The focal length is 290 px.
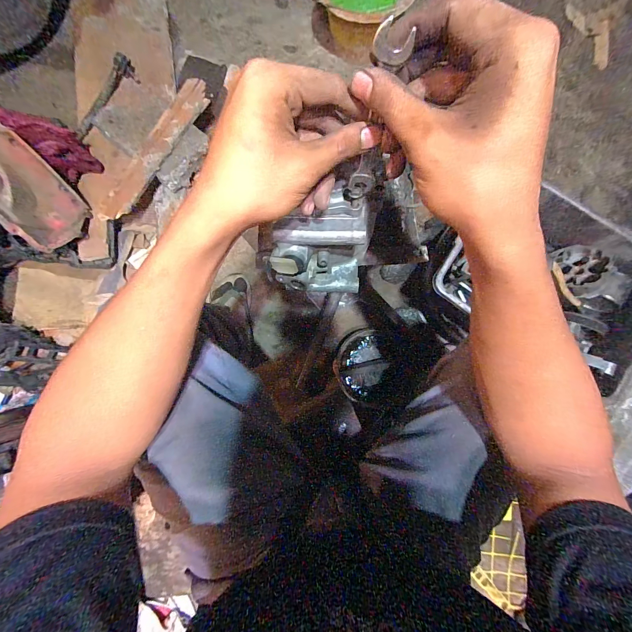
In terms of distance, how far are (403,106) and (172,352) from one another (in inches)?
8.93

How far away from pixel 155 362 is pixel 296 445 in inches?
15.82

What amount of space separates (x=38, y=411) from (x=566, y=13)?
150.6cm

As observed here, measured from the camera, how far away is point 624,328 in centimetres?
57.0

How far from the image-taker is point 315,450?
21.54 inches

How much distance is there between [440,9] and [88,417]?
0.331 metres

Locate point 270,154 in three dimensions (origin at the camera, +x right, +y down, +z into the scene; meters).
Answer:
(-0.027, -0.097, 0.177)

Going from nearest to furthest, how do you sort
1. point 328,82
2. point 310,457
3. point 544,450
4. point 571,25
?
point 328,82 → point 544,450 → point 310,457 → point 571,25

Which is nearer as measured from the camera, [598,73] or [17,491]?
[17,491]

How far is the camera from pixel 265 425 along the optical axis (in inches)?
22.80

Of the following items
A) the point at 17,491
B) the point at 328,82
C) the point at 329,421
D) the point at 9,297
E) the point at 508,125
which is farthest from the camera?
the point at 9,297

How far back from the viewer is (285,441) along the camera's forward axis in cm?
55.7

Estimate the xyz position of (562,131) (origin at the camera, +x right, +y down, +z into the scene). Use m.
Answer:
(0.715, -0.536, 0.847)

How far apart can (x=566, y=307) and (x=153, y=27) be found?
1.311m

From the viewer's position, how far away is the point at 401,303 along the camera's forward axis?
0.810 metres

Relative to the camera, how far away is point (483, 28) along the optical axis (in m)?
0.137

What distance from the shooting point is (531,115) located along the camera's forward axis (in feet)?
0.471

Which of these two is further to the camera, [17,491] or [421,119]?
[17,491]

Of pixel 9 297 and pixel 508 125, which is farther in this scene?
pixel 9 297

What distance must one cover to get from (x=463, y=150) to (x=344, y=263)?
0.642 feet

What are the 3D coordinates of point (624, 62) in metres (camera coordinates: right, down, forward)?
(0.867, -0.712, 0.821)

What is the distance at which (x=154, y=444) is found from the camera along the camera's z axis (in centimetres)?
29.0

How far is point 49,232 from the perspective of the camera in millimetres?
740
